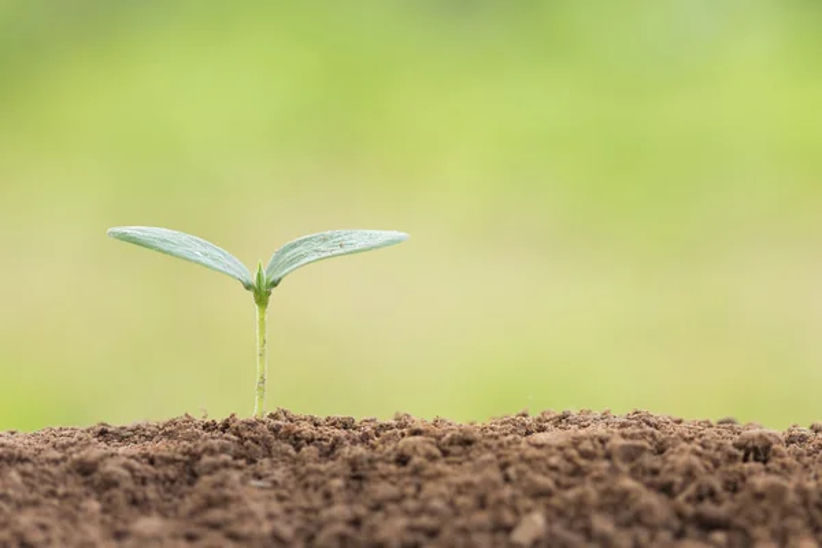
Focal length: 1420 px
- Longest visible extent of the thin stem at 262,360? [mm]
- approx. 30 mm
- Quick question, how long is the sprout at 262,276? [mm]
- approx. 75 mm
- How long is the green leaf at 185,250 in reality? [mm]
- approx. 37 mm
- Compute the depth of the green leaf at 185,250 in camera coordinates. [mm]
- approx. 351 mm
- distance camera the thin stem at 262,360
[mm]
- approx. 360 mm
